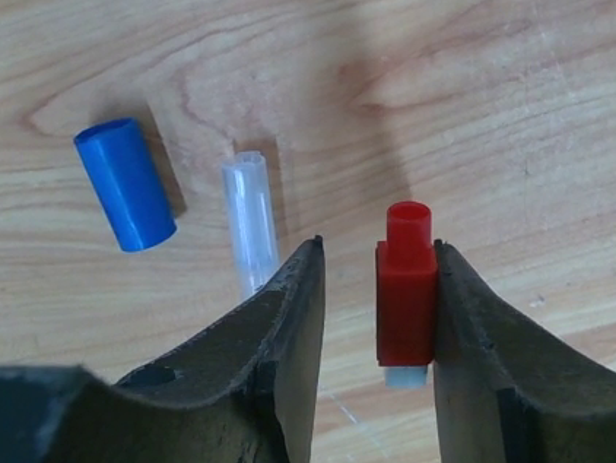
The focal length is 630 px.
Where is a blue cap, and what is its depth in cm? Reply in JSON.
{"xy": [113, 152], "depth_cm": 14.9}
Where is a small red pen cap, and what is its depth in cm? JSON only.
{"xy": [406, 259], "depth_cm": 12.7}
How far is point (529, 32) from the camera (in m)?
0.155
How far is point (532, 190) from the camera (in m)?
0.170
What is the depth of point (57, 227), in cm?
17.0
